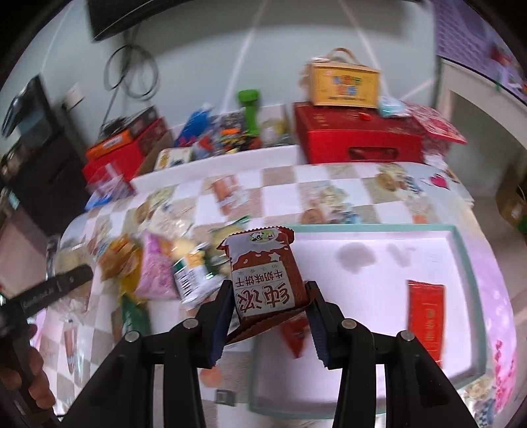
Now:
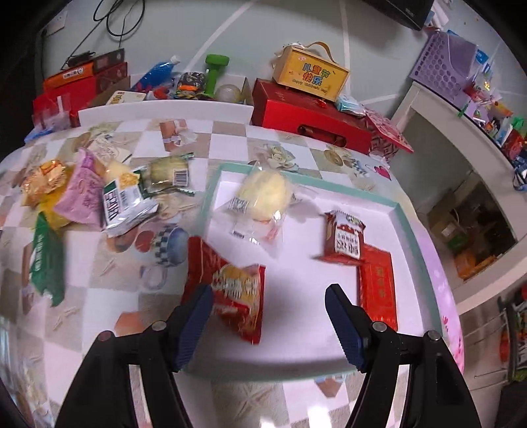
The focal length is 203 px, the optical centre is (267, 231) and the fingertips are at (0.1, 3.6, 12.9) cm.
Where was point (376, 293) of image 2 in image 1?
[424, 337]
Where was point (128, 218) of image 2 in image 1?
[200, 294]
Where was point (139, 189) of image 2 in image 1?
[206, 266]
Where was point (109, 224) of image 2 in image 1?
[186, 299]
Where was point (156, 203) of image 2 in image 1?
[222, 278]
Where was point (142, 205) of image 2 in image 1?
[210, 282]
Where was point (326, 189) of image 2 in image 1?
[380, 230]
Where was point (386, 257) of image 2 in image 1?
[439, 293]
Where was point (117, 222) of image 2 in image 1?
[192, 297]
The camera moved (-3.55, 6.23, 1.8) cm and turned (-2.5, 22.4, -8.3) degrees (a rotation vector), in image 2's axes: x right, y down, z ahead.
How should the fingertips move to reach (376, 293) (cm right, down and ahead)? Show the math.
Match in image 1: (424, 337)
Lens distortion: too large to triangulate
Estimated depth ≈ 19.8 cm
Right of the camera ≈ 12.4 cm
Down from the camera ≈ 7.0 cm
From the fingertips = (right, down, depth) - fingertips = (12.4, 7.0, 19.8) - (0.1, 3.6, 12.9) = (12.3, 3.4, 6.9) cm
Would closing now pinch that exact spot? no
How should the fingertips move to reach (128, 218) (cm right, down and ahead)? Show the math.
Match in image 1: (200, 294)
Lens distortion: too large to triangulate
Estimated depth ≈ 16.7 cm
Right of the camera ≈ -13.8 cm
Down from the camera ≈ -1.4 cm
From the fingertips = (right, down, depth) - fingertips = (-13.8, -1.4, 16.7) - (0.1, 3.6, 12.9) = (-13.9, -5.0, 3.8) cm
Would closing now pinch that exact spot? no
